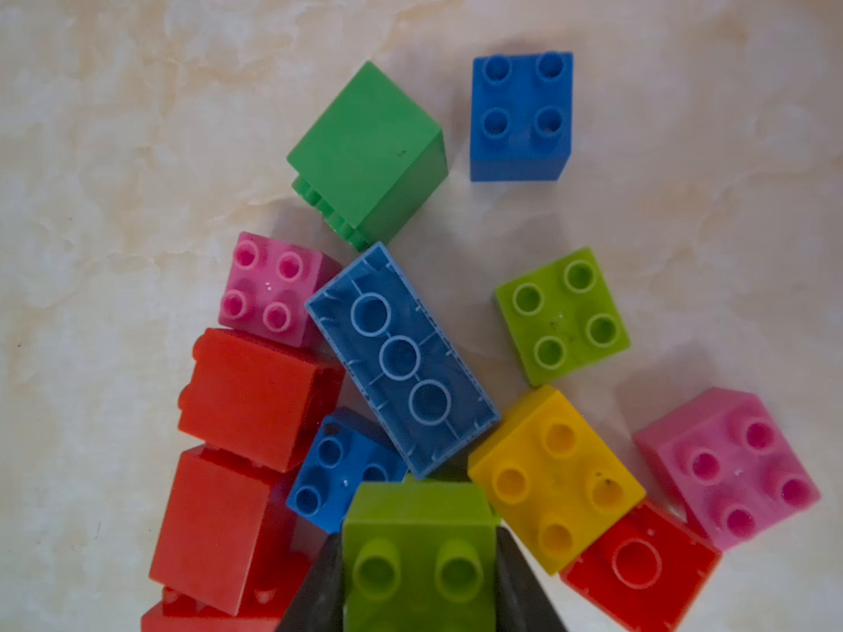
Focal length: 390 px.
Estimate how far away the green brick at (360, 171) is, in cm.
12.2
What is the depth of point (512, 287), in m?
0.12
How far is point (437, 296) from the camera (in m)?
0.15
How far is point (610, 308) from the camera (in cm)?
11.9
